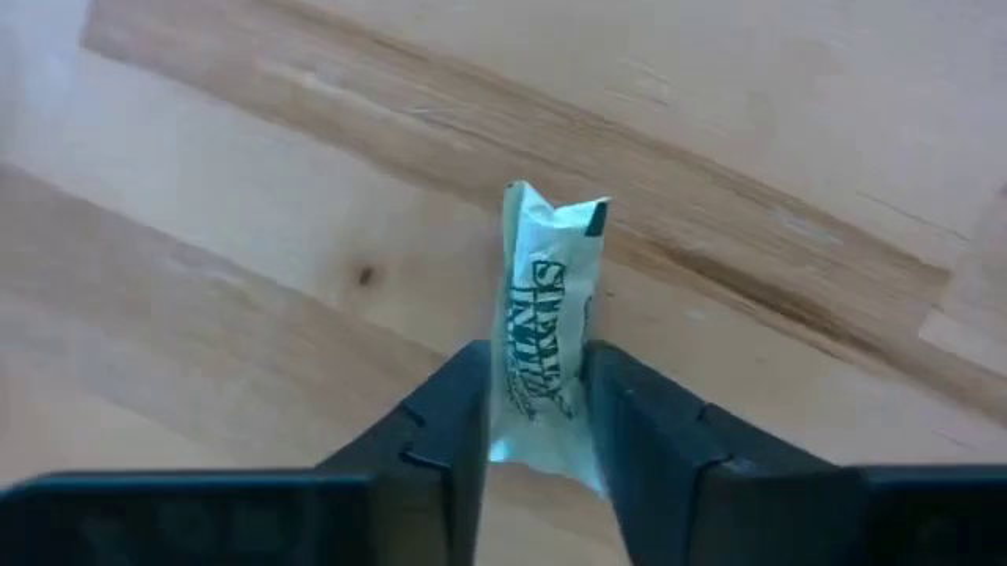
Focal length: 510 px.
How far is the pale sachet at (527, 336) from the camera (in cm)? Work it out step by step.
True span: about 2.0 cm
Edge pixels: (491, 336), (587, 337)
Span in pixels = sqrt((587 - 491)^2 + (337 - 336)^2) = 96 px
Distance from the camera = focal length * true span / span in pixels = 510 * 2.0 / 96 = 10.6 cm
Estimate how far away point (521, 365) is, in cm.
9.8
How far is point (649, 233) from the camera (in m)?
0.103
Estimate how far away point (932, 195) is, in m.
0.097
